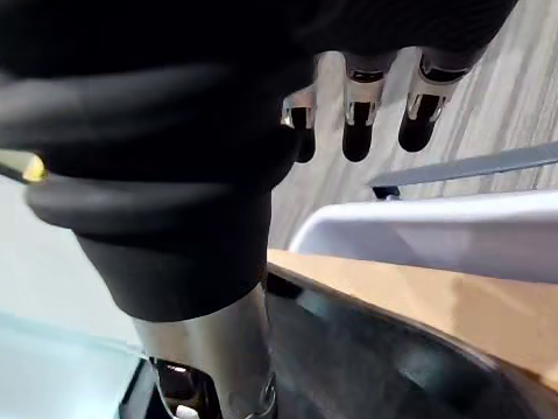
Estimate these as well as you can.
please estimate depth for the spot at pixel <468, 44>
~7.3 cm
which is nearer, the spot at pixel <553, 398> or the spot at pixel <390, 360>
The spot at pixel <553, 398>
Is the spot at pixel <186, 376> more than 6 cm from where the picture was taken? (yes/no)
Yes
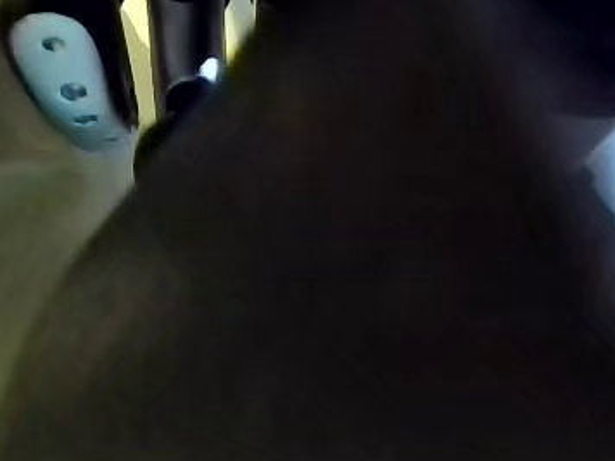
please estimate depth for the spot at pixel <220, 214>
~6.8 cm
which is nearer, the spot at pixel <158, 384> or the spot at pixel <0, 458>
The spot at pixel <158, 384>
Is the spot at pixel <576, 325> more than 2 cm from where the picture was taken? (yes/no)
Yes
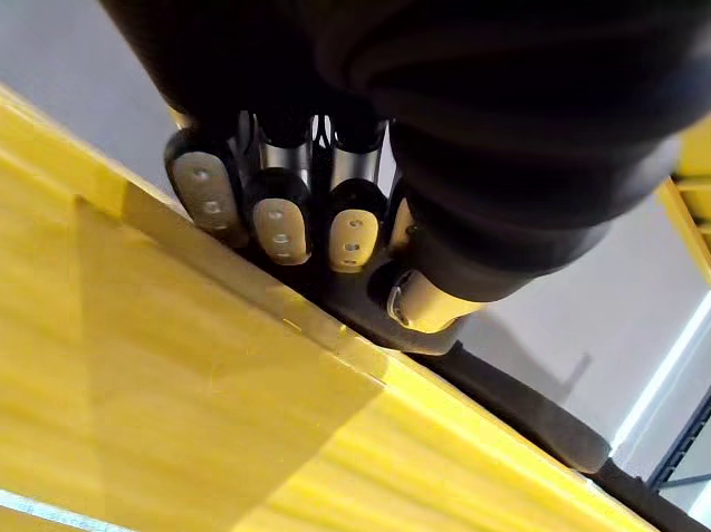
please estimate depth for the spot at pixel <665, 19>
~4.3 cm
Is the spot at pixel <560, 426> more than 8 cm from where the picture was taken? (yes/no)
Yes
